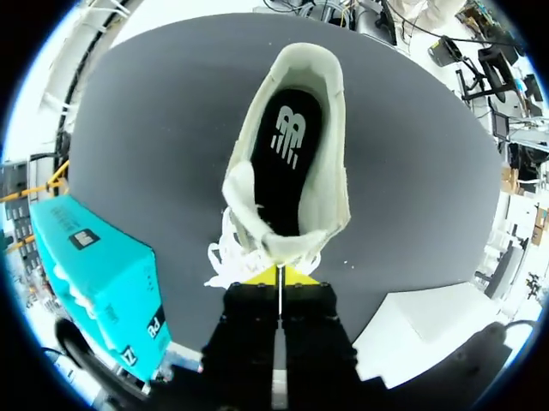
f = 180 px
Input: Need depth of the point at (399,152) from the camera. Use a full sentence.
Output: Along the camera's viewing axis, the point at (399,152) is 20.2 centimeters out.
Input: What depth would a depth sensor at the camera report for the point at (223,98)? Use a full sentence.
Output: Measured from the camera, the point at (223,98) is 19.4 centimeters away.
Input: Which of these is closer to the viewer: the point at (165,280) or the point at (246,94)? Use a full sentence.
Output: In this photo, of the point at (165,280) and the point at (246,94), the one closer to the camera is the point at (246,94).
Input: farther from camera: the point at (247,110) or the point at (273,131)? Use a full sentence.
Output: Depth comparison of the point at (247,110) and the point at (273,131): the farther is the point at (247,110).
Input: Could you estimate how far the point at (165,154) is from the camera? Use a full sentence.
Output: Looking through the camera, the point at (165,154) is about 20.8 centimeters away.
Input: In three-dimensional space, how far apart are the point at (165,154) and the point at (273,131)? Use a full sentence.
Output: Going straight from the point at (165,154) to the point at (273,131) covers 15.5 centimeters.
